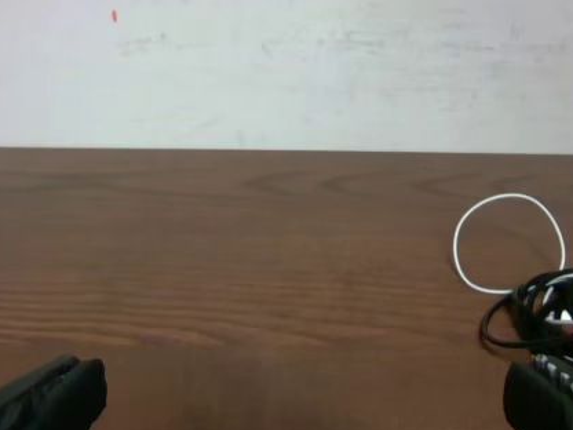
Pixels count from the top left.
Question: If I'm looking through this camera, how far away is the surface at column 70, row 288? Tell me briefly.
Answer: Looks like 37.0cm.

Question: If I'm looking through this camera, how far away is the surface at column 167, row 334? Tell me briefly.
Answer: Looks like 32.6cm.

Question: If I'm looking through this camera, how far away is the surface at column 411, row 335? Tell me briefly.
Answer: Looks like 32.4cm.

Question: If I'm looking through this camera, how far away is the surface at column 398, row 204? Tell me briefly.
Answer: Looks like 49.0cm.

